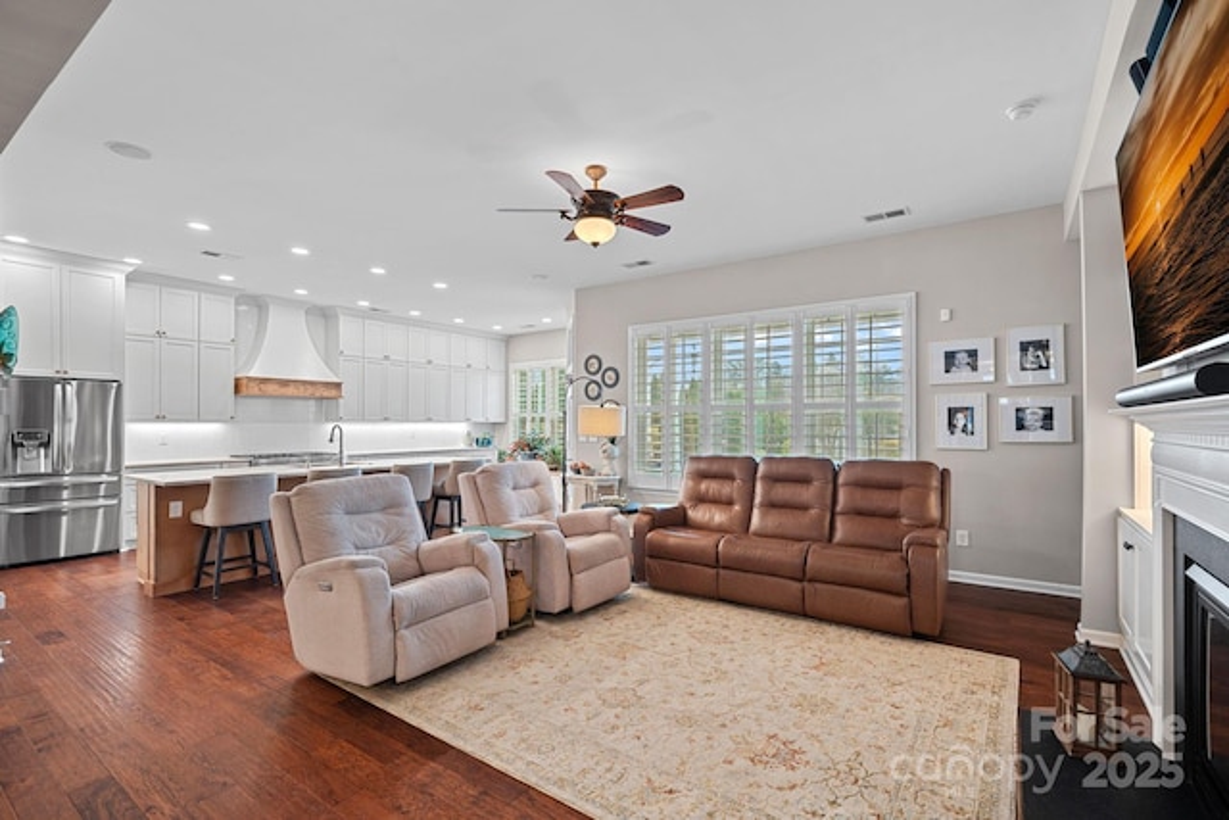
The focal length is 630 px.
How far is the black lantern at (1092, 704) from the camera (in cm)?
182.1
